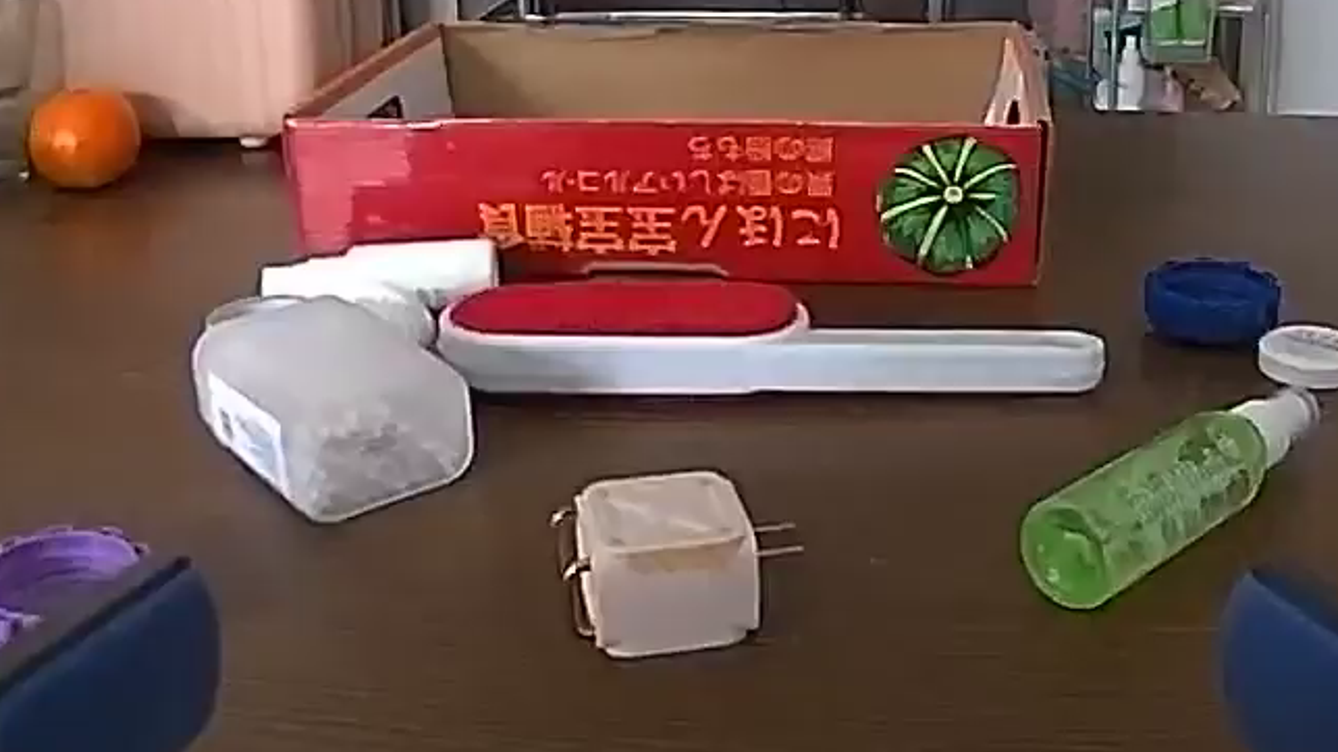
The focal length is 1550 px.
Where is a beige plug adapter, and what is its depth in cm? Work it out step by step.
Position in the image: (665, 564)
Endpoints: (576, 573), (758, 556)
Size in the image = √((758 − 576)² + (573 − 556)²) = 183 px
Real size ≈ 4.6 cm
Depth = focal length × real size / size in the image = 1550 × 4.6 / 183 = 39.0 cm
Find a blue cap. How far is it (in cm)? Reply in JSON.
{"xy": [1212, 304], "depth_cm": 56.2}
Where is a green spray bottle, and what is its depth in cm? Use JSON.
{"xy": [1160, 501], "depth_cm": 40.7}
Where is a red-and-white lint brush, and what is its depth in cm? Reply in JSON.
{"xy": [765, 341], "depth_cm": 52.5}
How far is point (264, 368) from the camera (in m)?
0.47
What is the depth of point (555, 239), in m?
0.65
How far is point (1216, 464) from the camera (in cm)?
42.9
